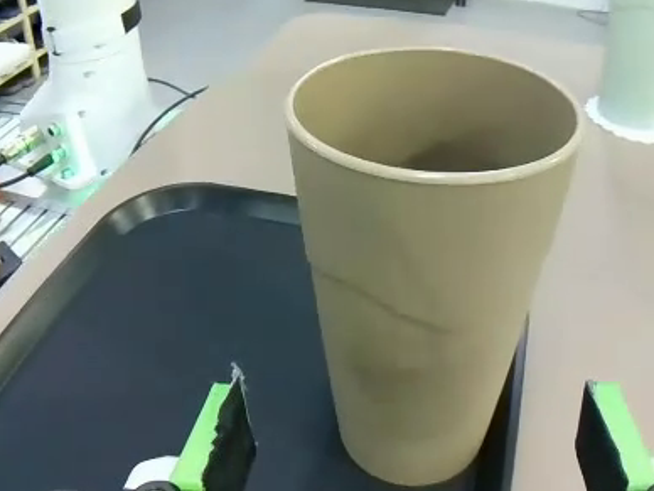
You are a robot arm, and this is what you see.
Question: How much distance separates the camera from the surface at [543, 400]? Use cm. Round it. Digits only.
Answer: 27

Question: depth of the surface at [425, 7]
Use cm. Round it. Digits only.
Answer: 340

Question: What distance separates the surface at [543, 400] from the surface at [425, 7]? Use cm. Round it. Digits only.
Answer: 350

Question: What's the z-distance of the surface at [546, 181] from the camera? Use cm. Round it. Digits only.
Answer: 14

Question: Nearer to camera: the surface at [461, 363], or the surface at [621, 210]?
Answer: surface at [461, 363]

